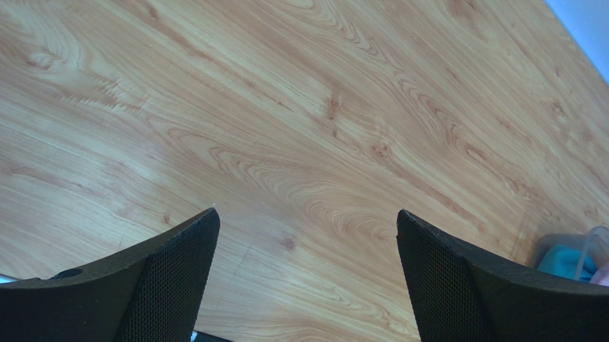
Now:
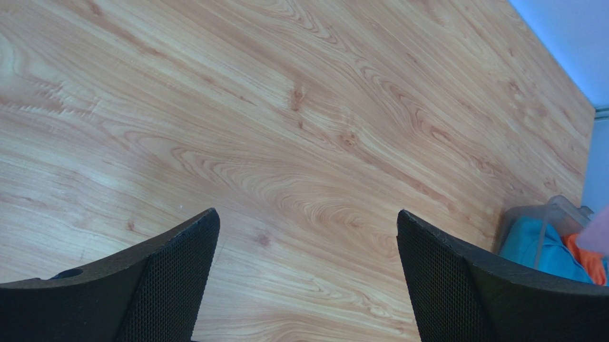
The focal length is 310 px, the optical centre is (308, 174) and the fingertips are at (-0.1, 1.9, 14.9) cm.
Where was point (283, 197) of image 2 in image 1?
[312, 203]
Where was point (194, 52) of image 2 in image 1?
[239, 57]
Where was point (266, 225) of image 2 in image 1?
[293, 229]
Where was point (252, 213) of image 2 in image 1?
[281, 217]
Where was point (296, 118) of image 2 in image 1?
[330, 126]
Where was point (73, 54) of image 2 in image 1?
[129, 53]
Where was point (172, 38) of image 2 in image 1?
[220, 42]
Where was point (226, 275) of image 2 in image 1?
[251, 275]
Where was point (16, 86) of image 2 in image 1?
[78, 81]
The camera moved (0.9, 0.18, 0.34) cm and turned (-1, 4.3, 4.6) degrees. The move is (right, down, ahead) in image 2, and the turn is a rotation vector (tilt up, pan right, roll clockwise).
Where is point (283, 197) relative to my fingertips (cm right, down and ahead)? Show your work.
Same point in image 1: (312, 203)
Lens distortion: small
With the camera's turn undone = (312, 203) rotated by (1, -4.3, -4.6) degrees = (291, 198)
Shift in x = 291 - 283 = 8 px, too small to triangulate
Depth ≈ 36.0 cm
Right of the camera = (x - centre x) * depth / focal length = (283 - 308) * 36.0 / 310 = -2.9 cm
Down from the camera = (y - centre y) * depth / focal length = (197 - 174) * 36.0 / 310 = 2.7 cm
Offset = (right, down, depth) - fingertips = (-2.9, 2.7, 36.0) - (-0.1, 1.9, 14.9) = (-2.8, 0.8, 21.1) cm
Between the fingers? no
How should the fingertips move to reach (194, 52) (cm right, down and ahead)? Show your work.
Same point in image 1: (239, 57)
Lens distortion: small
With the camera's turn undone = (239, 57) rotated by (1, -4.3, -4.6) degrees = (204, 55)
Shift in x = 204 - 194 = 10 px
Pixels from centre = 204 - 308 = -104 px
Depth = (focal length * move right - pixels from centre * move ahead) / shift = (310 * 0.9 - (-104) * 0.34) / 10 = (279 - (-35.36)) / 10 = 314.36 / 10 = 31.4 cm
Right of the camera = (x - centre x) * depth / focal length = (194 - 308) * 31.4 / 310 = -11.5 cm
Down from the camera = (y - centre y) * depth / focal length = (52 - 174) * 31.4 / 310 = -12.4 cm
Offset = (right, down, depth) - fingertips = (-11.5, -12.4, 31.4) - (-0.1, 1.9, 14.9) = (-11.4, -14.3, 16.5) cm
Between the fingers? no
